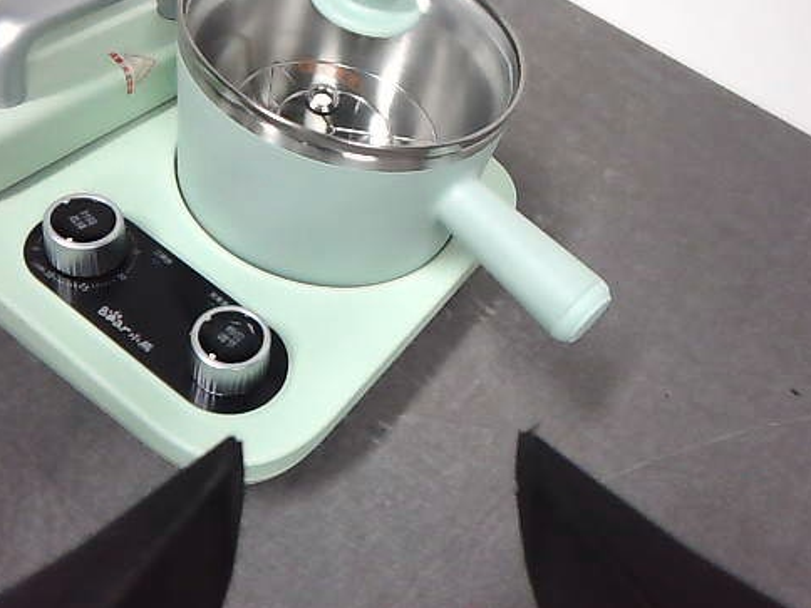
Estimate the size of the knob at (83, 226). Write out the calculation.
Real size: about 3.7 cm
Edge pixels: (77, 194), (93, 274)
Apparent size = sqrt((93 - 77)^2 + (274 - 194)^2) = 82 px
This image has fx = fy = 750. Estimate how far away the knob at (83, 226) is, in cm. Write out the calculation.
Depth = focal length * real size / apparent size = 750 * 3.7 / 82 = 33.8 cm
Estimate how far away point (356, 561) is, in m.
0.344
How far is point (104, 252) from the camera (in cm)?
32.8
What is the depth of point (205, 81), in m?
0.302
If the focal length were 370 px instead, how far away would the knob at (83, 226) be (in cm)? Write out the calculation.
Depth = focal length * real size / apparent size = 370 * 3.7 / 82 = 16.7 cm
